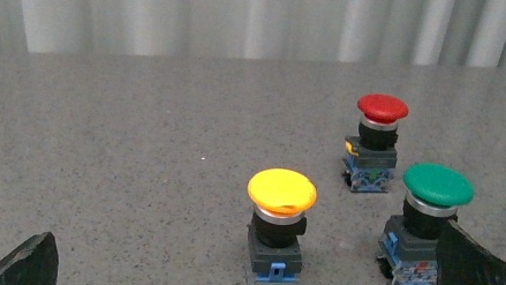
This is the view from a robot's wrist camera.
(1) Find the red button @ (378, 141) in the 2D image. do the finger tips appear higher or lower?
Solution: In the 2D image, the finger tips appear lower than the red button @ (378, 141).
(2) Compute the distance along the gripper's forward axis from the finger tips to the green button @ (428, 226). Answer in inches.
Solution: The green button @ (428, 226) is 5.1 in ahead.
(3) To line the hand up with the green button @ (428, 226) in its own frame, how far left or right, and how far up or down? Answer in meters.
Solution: It's 0.126 m to the right and 0.104 m down.
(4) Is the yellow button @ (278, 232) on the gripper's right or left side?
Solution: From what I can see, right.
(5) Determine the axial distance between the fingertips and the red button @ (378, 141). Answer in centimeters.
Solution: 23.7 cm in the pointing direction.
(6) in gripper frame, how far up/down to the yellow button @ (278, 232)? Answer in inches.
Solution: It's 3.9 in down.
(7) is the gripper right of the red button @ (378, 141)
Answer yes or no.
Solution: no
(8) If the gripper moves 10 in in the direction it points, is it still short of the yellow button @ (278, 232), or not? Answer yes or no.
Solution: no
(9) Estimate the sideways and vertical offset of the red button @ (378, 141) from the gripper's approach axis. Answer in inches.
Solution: The alignment correction needed for the red button @ (378, 141) in the gripper's own frame is 5.3 in to the right and 4.2 in down.
